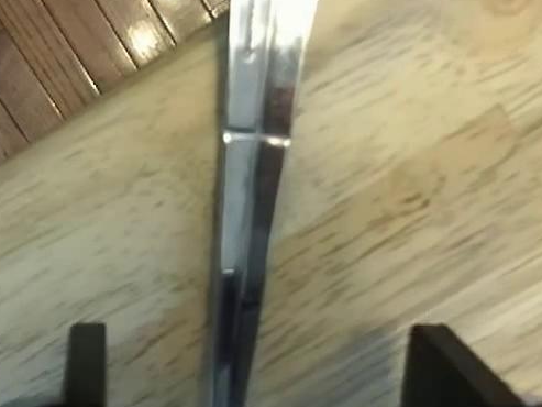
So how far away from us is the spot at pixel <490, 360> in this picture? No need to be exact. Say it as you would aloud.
Nineteen centimetres

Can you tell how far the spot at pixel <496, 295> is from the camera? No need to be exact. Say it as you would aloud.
Nineteen centimetres

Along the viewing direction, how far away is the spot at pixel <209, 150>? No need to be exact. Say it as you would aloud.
Seventeen centimetres

